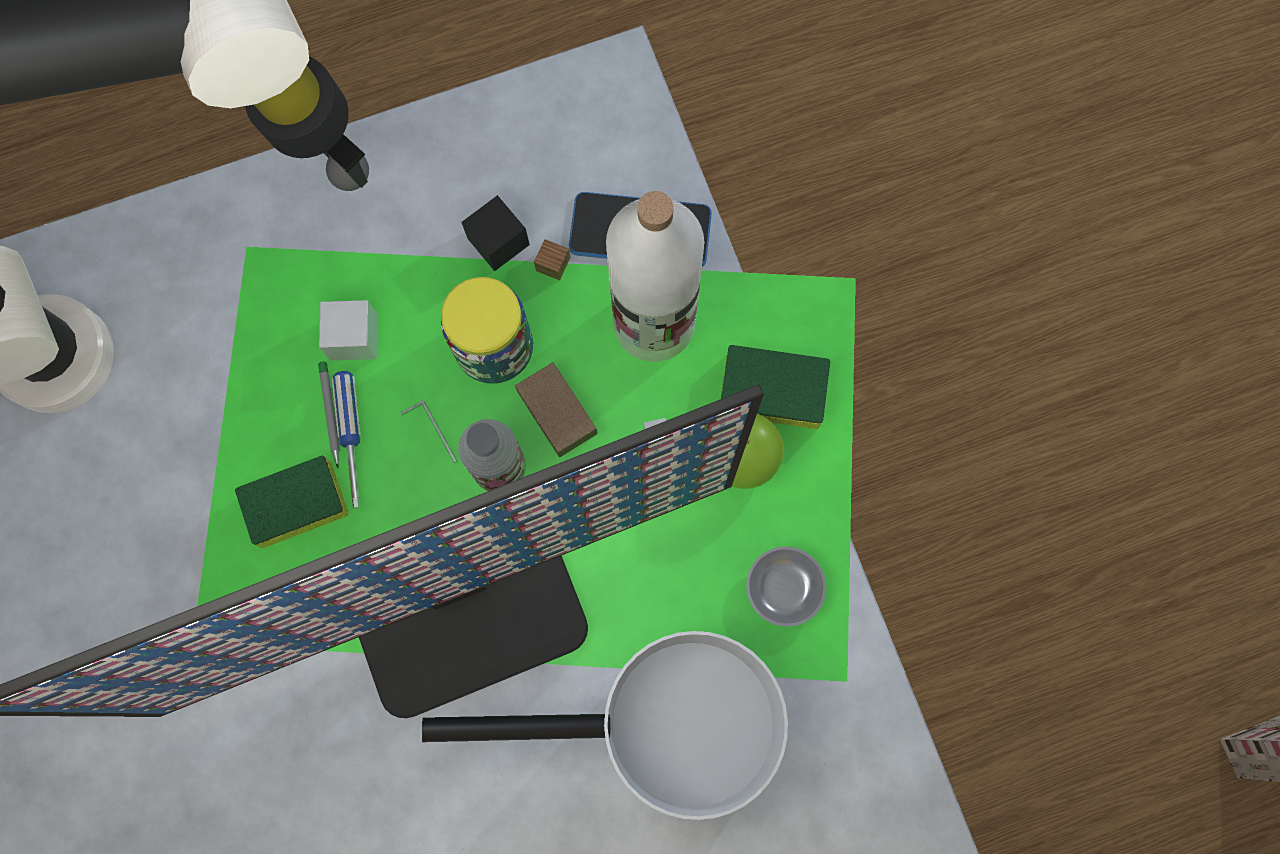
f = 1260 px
The camera depth at the monitor at 413,583 is 3.4 ft.
In the real scene, the point at 5,345 and the point at 222,141 are separated by 4.1 ft, point to point.
The distance of the screwdriver at 348,425 from the bottle at 654,275 is about 1.3 ft.
Between the bottle at 654,275 and the cube at 552,259, the nearer to the camera turns out to be the bottle.
Looking through the camera, the screwdriver at 348,425 is about 4.3 ft away.
Looking through the camera, the point at 78,350 is about 4.3 ft away.
The 3D distance between the monitor at 413,583 and the cube at 552,259 comes to 1.5 ft.
Seen from the camera, the point at 5,345 lies at a depth of 3.8 ft.
